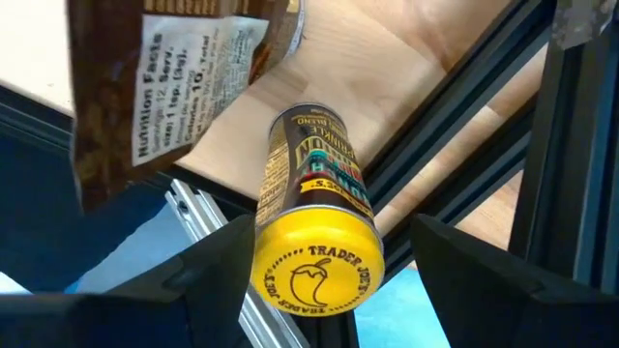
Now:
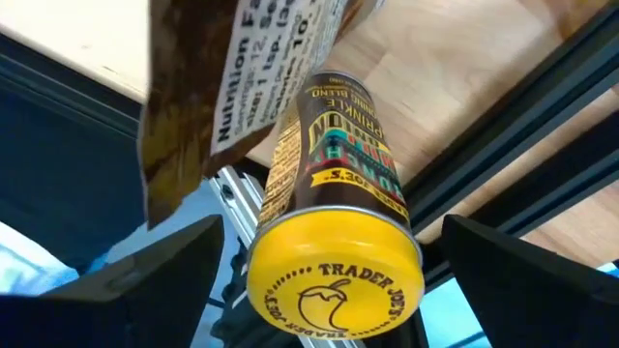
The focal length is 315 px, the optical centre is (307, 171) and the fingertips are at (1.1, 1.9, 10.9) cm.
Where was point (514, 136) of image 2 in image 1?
[417, 149]
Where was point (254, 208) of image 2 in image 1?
[207, 220]
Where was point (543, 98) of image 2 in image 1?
[433, 118]
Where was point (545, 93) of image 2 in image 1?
[435, 113]
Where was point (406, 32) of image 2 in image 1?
[323, 68]
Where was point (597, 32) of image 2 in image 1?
[466, 67]
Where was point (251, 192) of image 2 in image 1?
[205, 206]
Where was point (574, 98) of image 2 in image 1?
[457, 116]
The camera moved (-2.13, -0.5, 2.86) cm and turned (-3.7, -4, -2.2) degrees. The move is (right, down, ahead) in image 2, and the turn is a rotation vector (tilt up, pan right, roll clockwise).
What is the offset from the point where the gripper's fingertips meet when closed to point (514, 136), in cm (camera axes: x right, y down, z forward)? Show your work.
Match in image 1: (417, 149)
Lens distortion: small
Without the rotation = (417, 149) rotated by (3.7, 4, 2.2) degrees = (444, 132)
Parallax in x = 444 - 514 = -70 px
Pixels from centre = 444 - 307 = 137 px
Depth = (focal length * move right - pixels from centre * move ahead) / parallax = (315 * (-2.13) - 137 * 2.86) / (-70) = (-670.95 - 391.82) / (-70) = -1062.77 / (-70) = 15.2 cm
Right of the camera = (x - centre x) * depth / focal length = (514 - 307) * 15.2 / 315 = 10.0 cm
Down from the camera = (y - centre y) * depth / focal length = (136 - 171) * 15.2 / 315 = -1.7 cm
Offset = (right, down, depth) - fingertips = (10.0, -1.7, 15.2) - (1.1, 1.9, 10.9) = (8.9, -3.6, 4.3) cm
Is that point where the fingertips would close? no
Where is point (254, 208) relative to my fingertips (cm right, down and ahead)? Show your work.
Match in image 1: (207, 220)
Lens distortion: small
Without the rotation = (207, 220) rotated by (3.7, 4, 2.2) degrees = (230, 195)
Parallax in x = 230 - 254 = -24 px
Pixels from centre = 230 - 307 = -77 px
Depth = (focal length * move right - pixels from centre * move ahead) / parallax = (315 * (-2.13) - (-77) * 2.86) / (-24) = (-670.95 - (-220.22)) / (-24) = -450.73 / (-24) = 18.8 cm
Right of the camera = (x - centre x) * depth / focal length = (254 - 307) * 18.8 / 315 = -3.2 cm
Down from the camera = (y - centre y) * depth / focal length = (208 - 171) * 18.8 / 315 = 2.2 cm
Offset = (right, down, depth) - fingertips = (-3.2, 2.2, 18.8) - (1.1, 1.9, 10.9) = (-4.3, 0.3, 7.9) cm
Is that point where the fingertips would close? no
